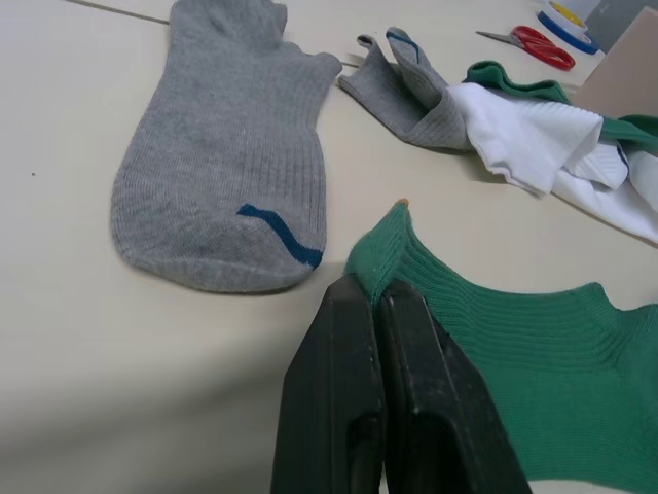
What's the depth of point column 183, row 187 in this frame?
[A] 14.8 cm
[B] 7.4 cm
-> A
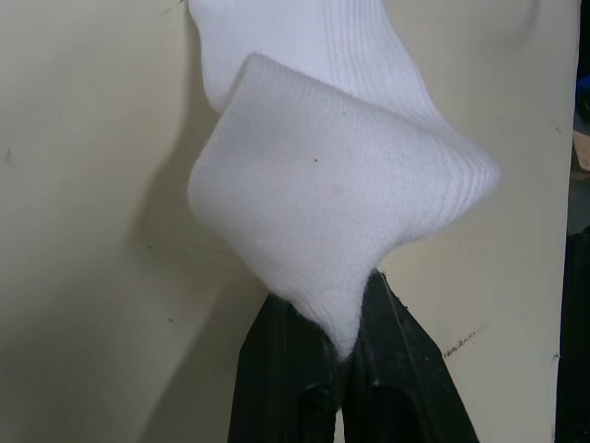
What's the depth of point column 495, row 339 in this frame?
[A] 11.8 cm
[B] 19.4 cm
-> A
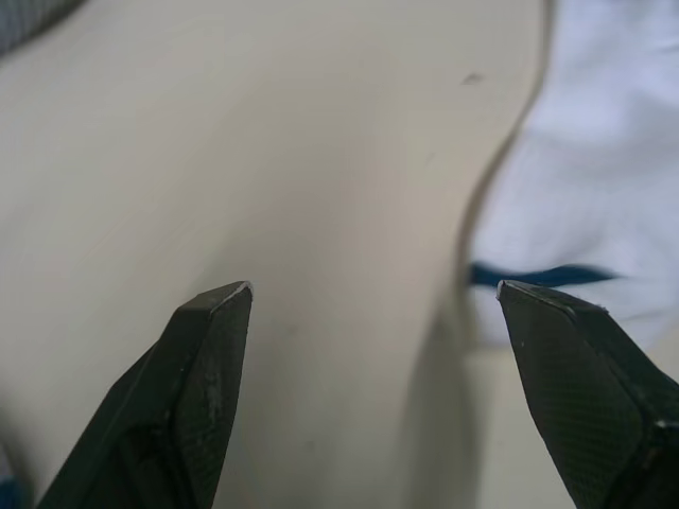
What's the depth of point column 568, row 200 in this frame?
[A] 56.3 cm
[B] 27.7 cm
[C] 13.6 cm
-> C
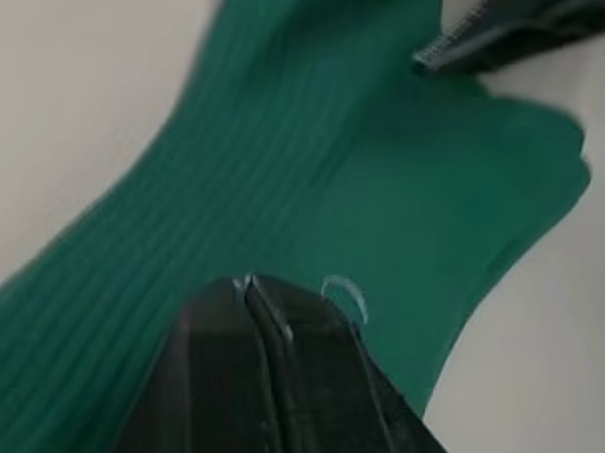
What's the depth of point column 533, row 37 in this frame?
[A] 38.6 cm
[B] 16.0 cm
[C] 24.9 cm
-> B
